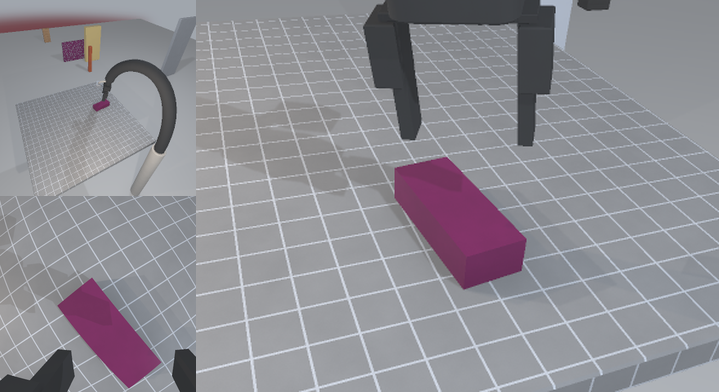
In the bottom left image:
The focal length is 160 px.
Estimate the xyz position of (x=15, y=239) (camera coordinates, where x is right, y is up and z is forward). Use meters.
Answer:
(-0.141, 0.089, 0.230)

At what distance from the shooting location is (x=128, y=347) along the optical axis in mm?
174

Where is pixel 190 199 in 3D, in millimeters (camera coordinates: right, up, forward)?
(167, 183, 222)

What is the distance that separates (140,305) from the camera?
0.687 feet

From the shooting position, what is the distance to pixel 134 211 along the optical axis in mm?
223

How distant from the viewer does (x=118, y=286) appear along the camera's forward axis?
21.3cm

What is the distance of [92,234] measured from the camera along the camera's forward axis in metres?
0.22

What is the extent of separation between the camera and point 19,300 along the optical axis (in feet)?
0.72

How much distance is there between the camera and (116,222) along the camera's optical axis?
0.22 meters

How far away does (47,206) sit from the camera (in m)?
0.23

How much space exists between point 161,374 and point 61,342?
0.506ft

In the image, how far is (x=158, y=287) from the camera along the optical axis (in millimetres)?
210

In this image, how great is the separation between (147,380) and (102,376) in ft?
0.22

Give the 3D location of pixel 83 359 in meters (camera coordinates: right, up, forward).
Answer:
(-0.023, -0.091, 0.207)
